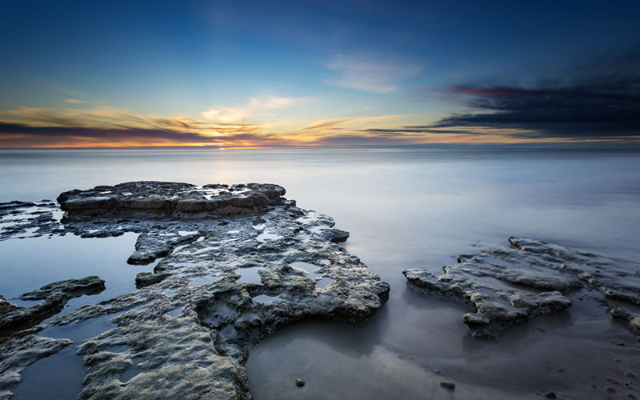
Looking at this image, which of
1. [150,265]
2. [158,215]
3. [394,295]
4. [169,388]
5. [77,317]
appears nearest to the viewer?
[169,388]

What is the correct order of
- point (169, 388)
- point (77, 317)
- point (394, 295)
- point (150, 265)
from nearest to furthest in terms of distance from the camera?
point (169, 388)
point (77, 317)
point (394, 295)
point (150, 265)

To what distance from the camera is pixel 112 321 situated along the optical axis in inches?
138

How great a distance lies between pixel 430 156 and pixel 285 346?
7120 cm

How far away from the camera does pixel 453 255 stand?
624cm

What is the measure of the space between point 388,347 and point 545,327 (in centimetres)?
200

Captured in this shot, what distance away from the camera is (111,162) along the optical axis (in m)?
47.8

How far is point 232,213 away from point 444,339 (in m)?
6.96

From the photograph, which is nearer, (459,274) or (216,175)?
(459,274)

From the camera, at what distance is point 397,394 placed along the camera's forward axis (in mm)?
2715

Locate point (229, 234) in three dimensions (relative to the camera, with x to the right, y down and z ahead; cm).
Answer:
(-217, 81, 712)

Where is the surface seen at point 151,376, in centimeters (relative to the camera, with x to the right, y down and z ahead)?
(-144, 151, 254)

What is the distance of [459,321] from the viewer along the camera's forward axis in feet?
12.6

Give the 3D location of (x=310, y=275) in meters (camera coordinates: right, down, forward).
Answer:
(-0.17, 1.28, 5.03)

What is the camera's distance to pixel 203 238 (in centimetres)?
688

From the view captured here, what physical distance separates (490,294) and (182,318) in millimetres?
4102

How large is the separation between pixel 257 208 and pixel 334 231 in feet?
9.85

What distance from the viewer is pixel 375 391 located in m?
2.74

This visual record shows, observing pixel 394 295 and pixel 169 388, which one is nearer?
pixel 169 388

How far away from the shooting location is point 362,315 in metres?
3.80

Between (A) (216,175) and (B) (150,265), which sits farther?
(A) (216,175)

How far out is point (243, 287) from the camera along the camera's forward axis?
426cm

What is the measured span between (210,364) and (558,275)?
530 cm
